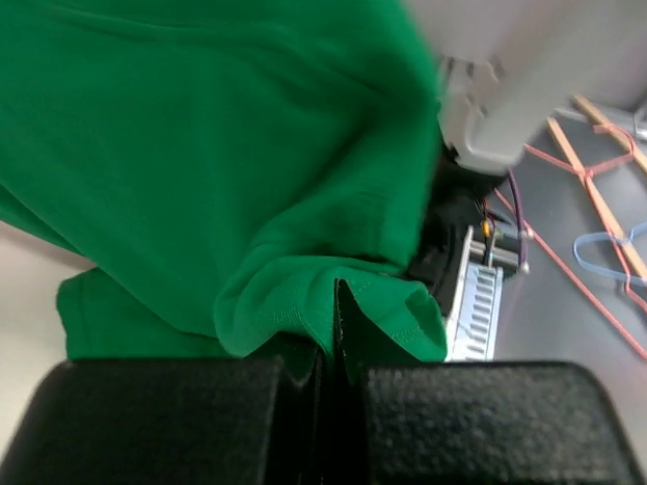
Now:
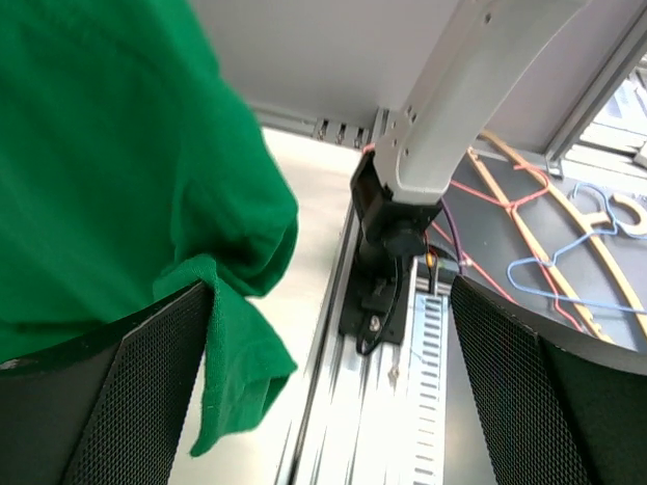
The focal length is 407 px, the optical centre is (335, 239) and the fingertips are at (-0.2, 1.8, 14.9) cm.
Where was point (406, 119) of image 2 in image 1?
[490, 75]
